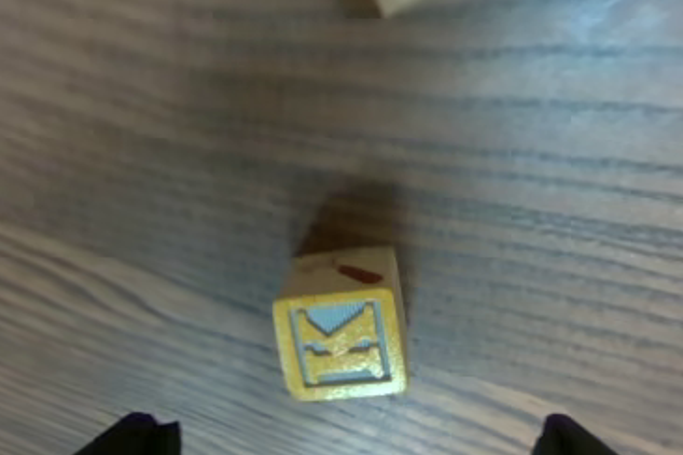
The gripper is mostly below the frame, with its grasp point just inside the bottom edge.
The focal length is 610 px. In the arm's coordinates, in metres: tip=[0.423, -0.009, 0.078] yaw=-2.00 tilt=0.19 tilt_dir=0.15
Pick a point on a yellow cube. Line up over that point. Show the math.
Yellow cube: at (338, 306)
Where the gripper would land: (353, 311)
Gap right in the image: about -0.004 m
Gap up in the image: about 0.001 m
Image right, in the arm's axes = (cos(yaw), sin(yaw)) = (cos(-2.00), sin(-2.00)) = (-0.416, -0.909)
Image up, in the arm's axes = (-sin(yaw), cos(yaw)) = (0.909, -0.416)
Move = gap right * image right + gap up * image up = -0.004 * (-0.416, -0.909) + 0.001 * (0.909, -0.416) = (0.003, 0.003) m
New position = tip + move = (0.423, -0.009) + (0.003, 0.003) = (0.426, -0.006) m
Distance to move = sqrt(0.003^2 + 0.003^2) = 0.004 m
Lined up before the move (within 0.02 m)? 0.004 < 0.02, so yes
